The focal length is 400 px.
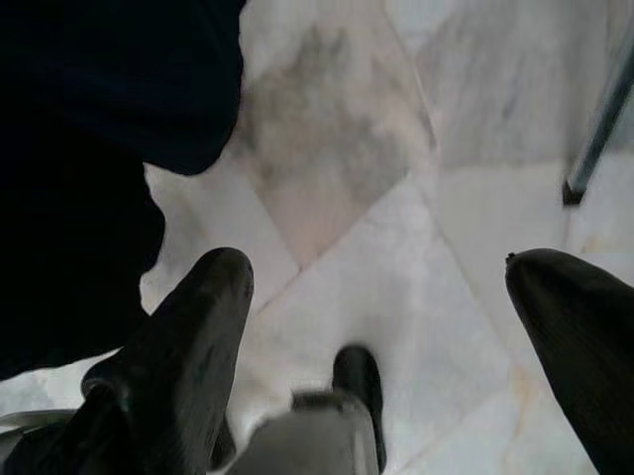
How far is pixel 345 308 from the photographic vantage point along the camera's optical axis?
0.629 meters

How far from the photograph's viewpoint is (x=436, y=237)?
0.609m

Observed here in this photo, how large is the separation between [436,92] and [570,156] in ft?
0.711

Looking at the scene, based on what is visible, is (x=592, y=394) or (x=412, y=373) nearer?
(x=592, y=394)

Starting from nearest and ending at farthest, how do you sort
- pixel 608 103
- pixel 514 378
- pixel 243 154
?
pixel 608 103 → pixel 514 378 → pixel 243 154

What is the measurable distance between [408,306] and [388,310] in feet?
0.101

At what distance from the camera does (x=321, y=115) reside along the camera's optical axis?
0.661 m

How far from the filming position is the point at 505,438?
0.573 m

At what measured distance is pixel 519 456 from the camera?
22.32 inches

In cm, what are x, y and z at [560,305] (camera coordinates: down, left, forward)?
(1.5, -4.9, 8.0)

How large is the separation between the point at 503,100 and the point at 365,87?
214 mm

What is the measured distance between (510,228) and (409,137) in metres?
0.205

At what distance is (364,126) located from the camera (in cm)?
64.5

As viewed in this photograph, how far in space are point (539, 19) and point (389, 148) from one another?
0.294 m

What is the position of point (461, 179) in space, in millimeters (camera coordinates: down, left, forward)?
(-78, -218, 608)

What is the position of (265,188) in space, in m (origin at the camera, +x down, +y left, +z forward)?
(-0.071, 0.087, 0.671)

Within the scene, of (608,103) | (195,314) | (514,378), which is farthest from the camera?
(514,378)

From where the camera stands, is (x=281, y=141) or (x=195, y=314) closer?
(x=195, y=314)

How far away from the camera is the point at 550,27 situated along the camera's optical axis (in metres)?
0.599

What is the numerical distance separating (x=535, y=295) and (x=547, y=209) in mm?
569

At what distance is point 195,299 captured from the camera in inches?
2.89

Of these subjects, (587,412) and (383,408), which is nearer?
(587,412)

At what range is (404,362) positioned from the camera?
60.5 cm
